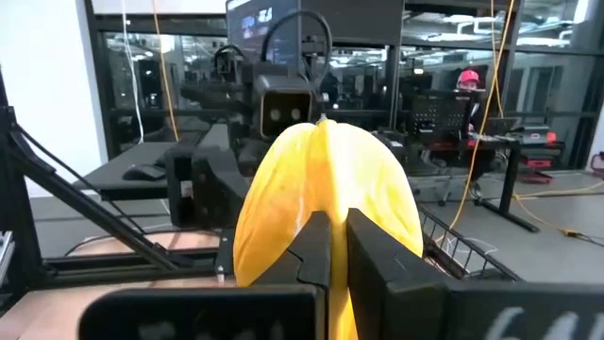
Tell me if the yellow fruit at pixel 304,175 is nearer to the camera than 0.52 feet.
Yes
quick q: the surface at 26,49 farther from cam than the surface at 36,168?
Yes
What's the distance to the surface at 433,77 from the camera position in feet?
Somewhere near 11.7 feet.
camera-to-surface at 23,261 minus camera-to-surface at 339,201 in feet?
About 1.2 feet further away.
